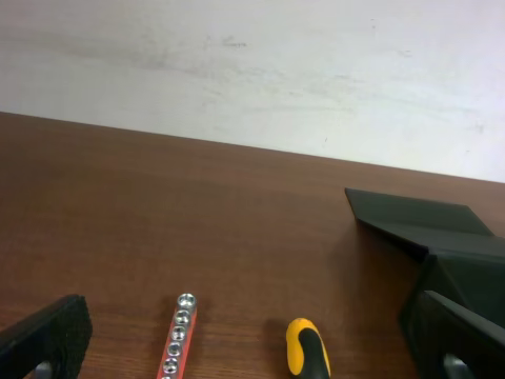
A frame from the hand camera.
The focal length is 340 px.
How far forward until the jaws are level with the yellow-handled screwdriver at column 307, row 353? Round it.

10 cm.

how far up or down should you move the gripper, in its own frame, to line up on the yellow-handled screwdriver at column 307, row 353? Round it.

14 cm down.

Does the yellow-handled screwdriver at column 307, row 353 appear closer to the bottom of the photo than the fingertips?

Yes.

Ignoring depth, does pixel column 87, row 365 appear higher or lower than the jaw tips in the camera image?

Lower.

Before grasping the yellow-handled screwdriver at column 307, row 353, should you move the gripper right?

Yes.

